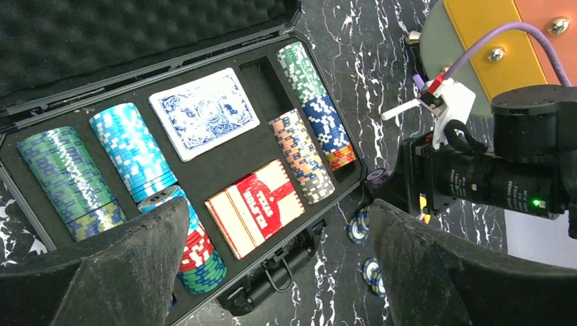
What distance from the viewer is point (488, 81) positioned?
0.502 meters

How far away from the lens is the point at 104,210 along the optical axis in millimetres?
237

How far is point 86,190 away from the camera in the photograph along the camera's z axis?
0.232m

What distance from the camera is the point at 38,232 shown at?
0.222 meters

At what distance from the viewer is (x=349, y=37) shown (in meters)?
0.504

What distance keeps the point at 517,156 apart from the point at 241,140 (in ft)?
0.845

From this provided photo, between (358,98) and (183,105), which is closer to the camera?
(183,105)

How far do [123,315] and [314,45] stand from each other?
443 mm

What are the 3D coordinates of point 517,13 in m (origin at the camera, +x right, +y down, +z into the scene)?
(0.318, -0.207, 0.432)

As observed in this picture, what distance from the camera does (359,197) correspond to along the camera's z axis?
1.532ft

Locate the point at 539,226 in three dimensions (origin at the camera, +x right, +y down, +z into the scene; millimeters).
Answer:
(543, 138, 666)

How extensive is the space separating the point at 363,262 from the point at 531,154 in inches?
10.29

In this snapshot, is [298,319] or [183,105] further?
[298,319]

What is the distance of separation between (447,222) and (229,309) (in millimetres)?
442

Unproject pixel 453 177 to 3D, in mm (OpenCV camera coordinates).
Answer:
(181, 16, 339)

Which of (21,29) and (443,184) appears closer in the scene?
(21,29)

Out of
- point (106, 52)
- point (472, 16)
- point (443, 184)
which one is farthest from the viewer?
point (472, 16)

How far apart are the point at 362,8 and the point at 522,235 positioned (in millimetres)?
605

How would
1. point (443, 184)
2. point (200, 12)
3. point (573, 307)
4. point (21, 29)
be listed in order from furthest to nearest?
point (443, 184) > point (200, 12) > point (21, 29) > point (573, 307)

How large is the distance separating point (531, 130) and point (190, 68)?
310 mm

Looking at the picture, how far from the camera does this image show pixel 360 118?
49.1 centimetres

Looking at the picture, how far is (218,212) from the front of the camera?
288mm

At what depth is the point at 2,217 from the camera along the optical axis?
0.827 feet
